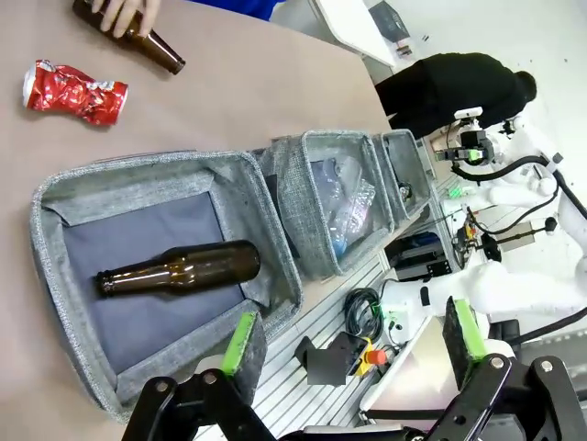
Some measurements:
Query: Is the point at (x=149, y=226) nearer the camera than the point at (x=440, y=14) is? (Y/N)
Result: Y.
Query: What depth would a depth sensor at the camera report for the point at (x=284, y=123)?
Result: Around 61.2 centimeters.
Query: Let me check the distance from the point at (x=71, y=330) to the point at (x=437, y=18).
Result: Around 374.5 centimeters.
Query: How far does the point at (x=408, y=341) lie from the point of view of this shot?
Result: Around 99.0 centimeters.
